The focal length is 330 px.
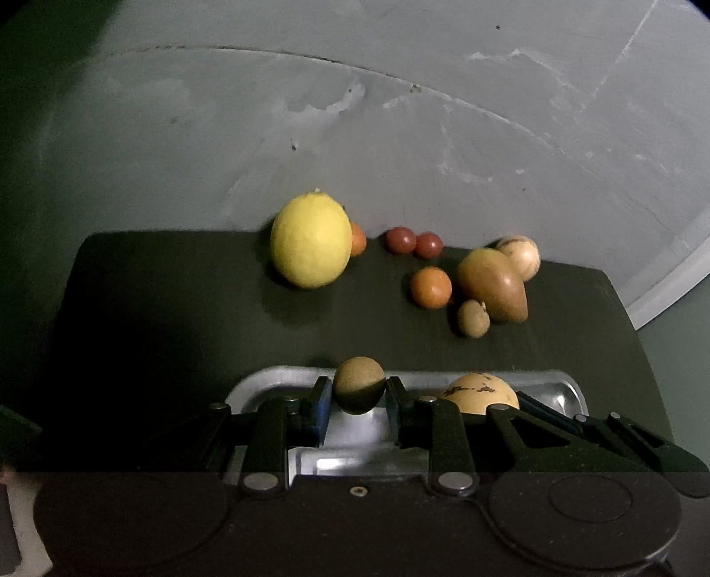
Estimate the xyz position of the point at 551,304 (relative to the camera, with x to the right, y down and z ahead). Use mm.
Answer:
(219, -3, 336)

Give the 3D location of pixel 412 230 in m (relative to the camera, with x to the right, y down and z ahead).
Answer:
(0.046, -0.067, 0.283)

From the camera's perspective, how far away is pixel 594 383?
0.983 ft

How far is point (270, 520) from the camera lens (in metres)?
0.047

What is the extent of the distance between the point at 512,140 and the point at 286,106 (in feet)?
0.570

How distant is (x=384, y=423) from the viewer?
0.640 ft

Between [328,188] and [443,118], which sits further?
[328,188]

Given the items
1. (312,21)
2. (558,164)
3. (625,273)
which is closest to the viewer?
(312,21)

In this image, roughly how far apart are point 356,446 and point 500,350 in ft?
0.502

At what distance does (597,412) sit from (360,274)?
0.952ft

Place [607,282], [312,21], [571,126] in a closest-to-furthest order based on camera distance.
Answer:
1. [312,21]
2. [571,126]
3. [607,282]

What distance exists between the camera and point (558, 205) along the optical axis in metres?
0.312

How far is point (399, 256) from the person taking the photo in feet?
0.913

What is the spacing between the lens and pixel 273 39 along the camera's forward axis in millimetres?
121

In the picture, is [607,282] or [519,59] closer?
[519,59]

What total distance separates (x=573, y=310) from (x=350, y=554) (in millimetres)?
410

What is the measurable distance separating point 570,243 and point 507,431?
410mm

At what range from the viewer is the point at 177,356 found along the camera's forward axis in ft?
0.559

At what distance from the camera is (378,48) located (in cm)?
14.0

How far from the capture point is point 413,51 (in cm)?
14.5

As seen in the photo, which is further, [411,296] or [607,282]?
[607,282]

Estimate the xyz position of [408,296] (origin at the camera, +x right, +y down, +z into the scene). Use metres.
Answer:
(0.038, -0.008, 0.258)

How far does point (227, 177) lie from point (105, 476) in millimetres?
185
